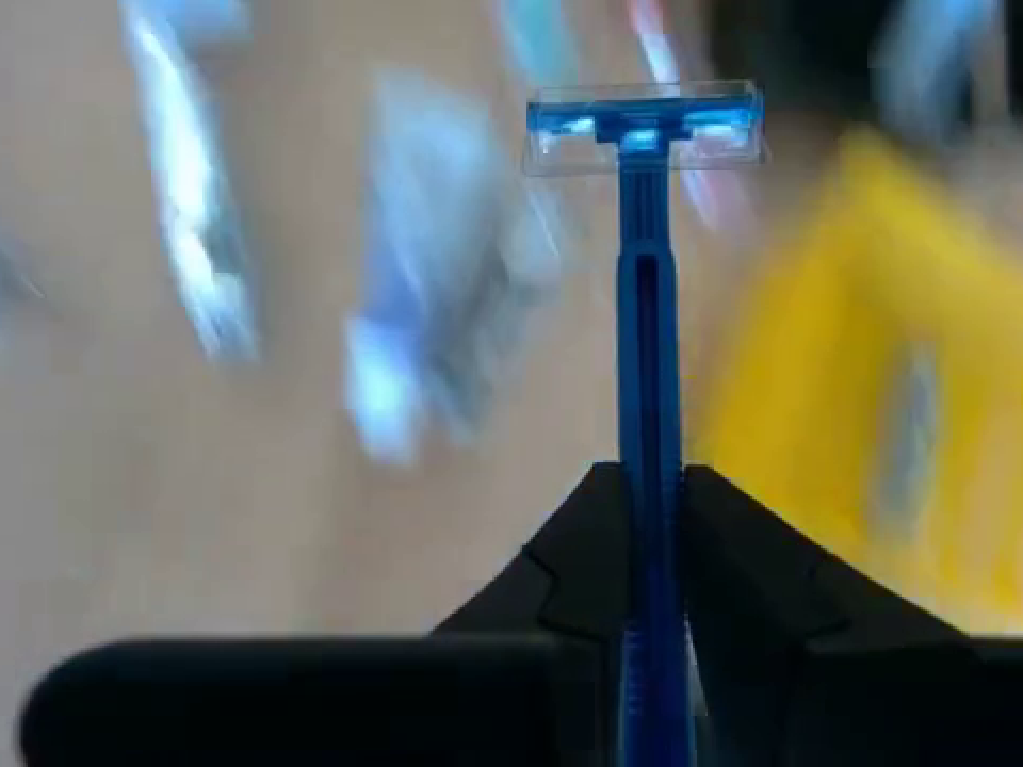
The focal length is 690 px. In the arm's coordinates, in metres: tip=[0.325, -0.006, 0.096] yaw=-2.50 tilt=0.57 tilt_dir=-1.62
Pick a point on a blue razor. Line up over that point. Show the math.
Blue razor: at (642, 320)
Where the gripper would land: (487, 463)
Error right in the image ≈ -0.007 m (measured in the arm's xy plane; from this camera angle, the point appears right of the landing spot)
Error up in the image ≈ 0.025 m
Image right, in the arm's axes = (cos(yaw), sin(yaw)) = (cos(-2.50), sin(-2.50)) = (-0.801, -0.598)
Image up, in the arm's axes = (-sin(yaw), cos(yaw)) = (0.598, -0.801)
Move = error right × image right + error up × image up = -0.007 × (-0.801, -0.598) + 0.025 × (0.598, -0.801) = (0.021, -0.016) m
Goal = tip + move = (0.325, -0.006) + (0.021, -0.016) = (0.346, -0.022) m
Distance to move = √(0.021² + (-0.016)²) = 0.026 m
Already lined up (within 0.02 m)? 0.026 ≥ 0.02, so no
